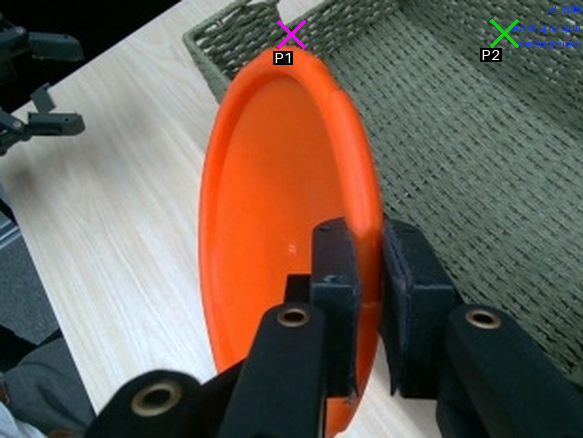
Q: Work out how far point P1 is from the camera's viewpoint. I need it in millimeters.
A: 404mm
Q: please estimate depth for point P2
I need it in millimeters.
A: 377mm
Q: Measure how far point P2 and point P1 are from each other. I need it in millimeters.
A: 205mm
